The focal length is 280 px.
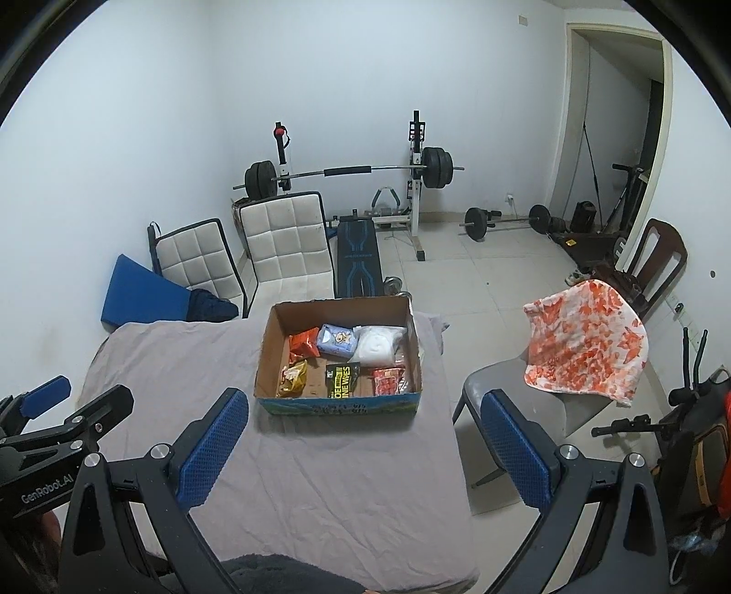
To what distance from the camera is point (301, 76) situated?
1494 millimetres

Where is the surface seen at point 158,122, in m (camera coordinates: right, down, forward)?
(-1.095, -1.003, 0.938)

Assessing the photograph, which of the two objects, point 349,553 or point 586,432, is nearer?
point 349,553

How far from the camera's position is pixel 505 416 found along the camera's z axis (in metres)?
0.09

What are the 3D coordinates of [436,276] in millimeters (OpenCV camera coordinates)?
(531, -254, 2019)

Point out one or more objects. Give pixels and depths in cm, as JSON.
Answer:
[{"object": "cardboard box", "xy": [338, 361], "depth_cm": 69.3}, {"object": "grey sheet", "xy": [320, 480], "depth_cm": 49.3}]

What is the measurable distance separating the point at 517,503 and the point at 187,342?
4.764 feet

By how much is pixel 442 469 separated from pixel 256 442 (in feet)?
1.33

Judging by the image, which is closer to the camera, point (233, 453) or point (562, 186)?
point (233, 453)

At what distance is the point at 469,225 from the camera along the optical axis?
7.606 ft

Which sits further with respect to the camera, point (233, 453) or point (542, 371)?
point (542, 371)

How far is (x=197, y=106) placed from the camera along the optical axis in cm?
126.0

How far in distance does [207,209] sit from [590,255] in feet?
10.85

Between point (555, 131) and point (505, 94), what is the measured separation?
2.192 feet

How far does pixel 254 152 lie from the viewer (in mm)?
1890

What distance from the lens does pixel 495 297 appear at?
6.035 ft

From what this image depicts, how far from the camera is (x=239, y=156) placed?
1889 millimetres

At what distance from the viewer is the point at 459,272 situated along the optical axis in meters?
2.04
